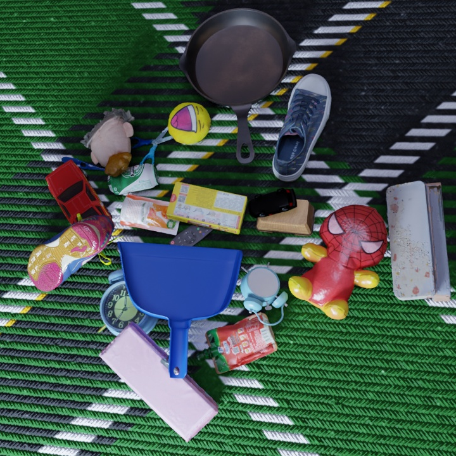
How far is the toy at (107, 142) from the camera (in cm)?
121.6
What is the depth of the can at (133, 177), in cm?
121.5
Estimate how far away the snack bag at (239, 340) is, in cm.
110.3
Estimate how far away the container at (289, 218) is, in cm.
113.4
